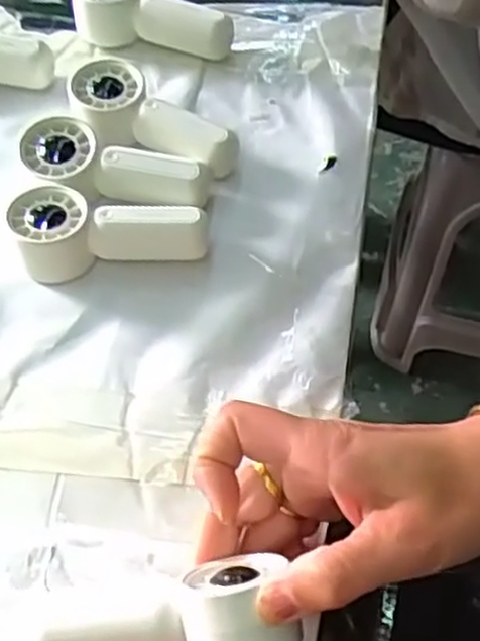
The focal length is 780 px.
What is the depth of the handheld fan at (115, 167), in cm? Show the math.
Endpoints: (22, 137), (206, 203)
Real span ≈ 11.6 cm
Span in pixels = sqrt((206 - 22)^2 + (203 - 137)^2) = 195 px
Depth = focal length * real span / span in pixels = 780 * 11.6 / 195 = 46.4 cm
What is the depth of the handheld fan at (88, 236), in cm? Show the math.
Endpoints: (16, 243), (204, 211)
Real span ≈ 11.0 cm
Span in pixels = sqrt((204 - 16)^2 + (243 - 211)^2) = 191 px
Depth = focal length * real span / span in pixels = 780 * 11.0 / 191 = 44.9 cm
